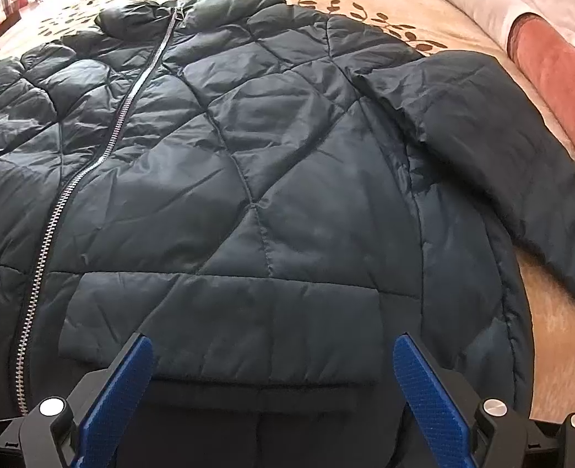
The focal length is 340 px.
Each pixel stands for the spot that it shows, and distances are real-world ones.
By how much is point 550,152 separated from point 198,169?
0.29 m

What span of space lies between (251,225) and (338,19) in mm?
302

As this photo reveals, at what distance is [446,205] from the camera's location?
191 millimetres

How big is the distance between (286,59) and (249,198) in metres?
0.17

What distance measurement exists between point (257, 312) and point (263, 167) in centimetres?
8.9

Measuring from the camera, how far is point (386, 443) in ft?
0.43

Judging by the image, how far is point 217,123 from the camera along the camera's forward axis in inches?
8.66

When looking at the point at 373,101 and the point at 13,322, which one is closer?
the point at 13,322

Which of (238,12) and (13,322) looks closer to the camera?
(13,322)

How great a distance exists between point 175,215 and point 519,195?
216 millimetres

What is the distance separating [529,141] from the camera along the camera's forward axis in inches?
8.90

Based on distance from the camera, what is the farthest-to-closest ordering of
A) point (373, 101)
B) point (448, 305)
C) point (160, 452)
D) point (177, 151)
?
point (373, 101)
point (177, 151)
point (448, 305)
point (160, 452)

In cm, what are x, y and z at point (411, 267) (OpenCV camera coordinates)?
(6.2, 1.6, 16.0)

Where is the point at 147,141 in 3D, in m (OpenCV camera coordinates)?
(-0.095, -0.065, 0.215)

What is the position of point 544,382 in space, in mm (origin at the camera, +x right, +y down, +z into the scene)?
(164, 90, 154)

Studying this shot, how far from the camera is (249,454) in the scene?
0.12 m

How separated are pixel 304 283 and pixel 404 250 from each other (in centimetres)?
5.7

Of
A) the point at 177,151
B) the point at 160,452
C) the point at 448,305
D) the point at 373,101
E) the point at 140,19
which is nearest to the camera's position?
the point at 160,452

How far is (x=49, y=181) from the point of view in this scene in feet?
0.57

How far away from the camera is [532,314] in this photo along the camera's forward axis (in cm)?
17.3

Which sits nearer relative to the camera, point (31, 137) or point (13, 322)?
point (13, 322)

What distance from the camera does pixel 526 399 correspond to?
0.441 feet

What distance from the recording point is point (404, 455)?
131mm
